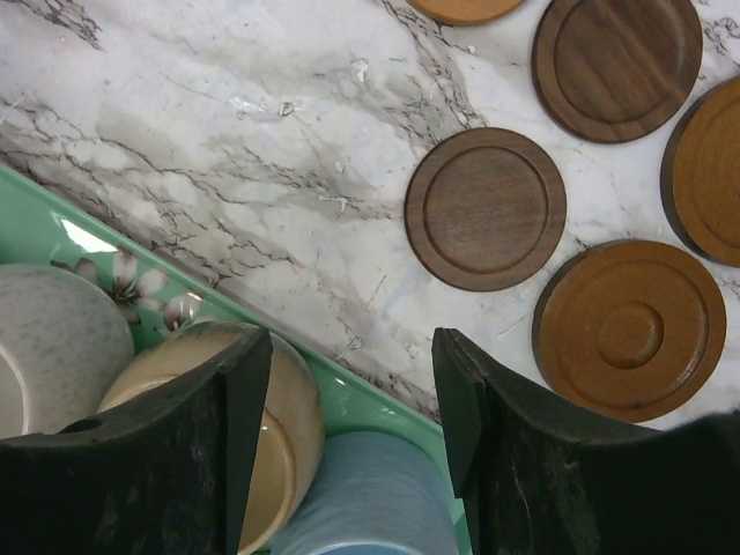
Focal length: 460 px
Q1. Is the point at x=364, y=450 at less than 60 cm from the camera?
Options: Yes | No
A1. Yes

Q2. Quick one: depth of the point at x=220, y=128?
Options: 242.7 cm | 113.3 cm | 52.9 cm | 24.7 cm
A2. 24.7 cm

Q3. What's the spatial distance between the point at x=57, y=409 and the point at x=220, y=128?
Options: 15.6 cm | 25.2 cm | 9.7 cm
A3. 15.6 cm

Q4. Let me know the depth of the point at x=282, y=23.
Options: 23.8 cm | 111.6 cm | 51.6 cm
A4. 23.8 cm

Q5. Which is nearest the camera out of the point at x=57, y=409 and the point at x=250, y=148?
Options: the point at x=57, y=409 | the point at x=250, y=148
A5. the point at x=57, y=409

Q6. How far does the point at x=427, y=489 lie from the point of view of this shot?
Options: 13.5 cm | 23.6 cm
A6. 23.6 cm

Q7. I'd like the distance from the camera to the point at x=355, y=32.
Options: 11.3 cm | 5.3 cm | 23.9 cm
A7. 23.9 cm

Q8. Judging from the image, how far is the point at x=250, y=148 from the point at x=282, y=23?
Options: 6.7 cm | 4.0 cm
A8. 6.7 cm

